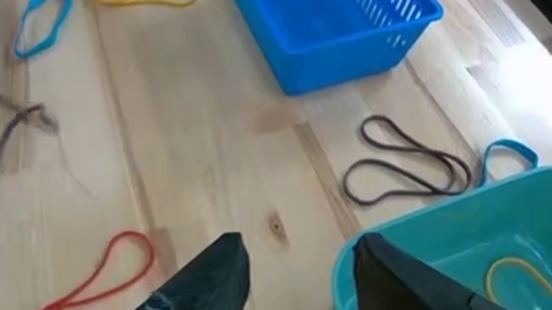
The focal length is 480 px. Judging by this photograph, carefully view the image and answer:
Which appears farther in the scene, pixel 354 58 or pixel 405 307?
pixel 354 58

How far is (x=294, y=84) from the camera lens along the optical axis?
0.323m

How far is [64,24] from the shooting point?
1.203 ft

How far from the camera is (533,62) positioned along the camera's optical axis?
0.371 meters

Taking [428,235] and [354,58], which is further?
[354,58]

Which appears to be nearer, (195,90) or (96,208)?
(96,208)

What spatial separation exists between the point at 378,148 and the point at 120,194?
0.167 meters

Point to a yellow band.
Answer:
(530, 284)

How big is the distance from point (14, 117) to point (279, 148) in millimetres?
178

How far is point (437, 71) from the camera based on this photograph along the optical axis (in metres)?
0.361

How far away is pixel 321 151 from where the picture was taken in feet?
1.030

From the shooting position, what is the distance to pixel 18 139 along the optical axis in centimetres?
30.5

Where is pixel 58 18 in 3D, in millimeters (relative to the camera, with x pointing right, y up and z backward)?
(-167, 104, -366)

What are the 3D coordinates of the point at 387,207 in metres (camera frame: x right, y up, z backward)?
(0.068, -0.032, -0.293)

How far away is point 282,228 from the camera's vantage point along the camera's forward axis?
28.1 cm

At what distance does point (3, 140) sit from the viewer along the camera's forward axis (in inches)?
11.95

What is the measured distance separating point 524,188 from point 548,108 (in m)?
0.129

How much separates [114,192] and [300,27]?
190 mm
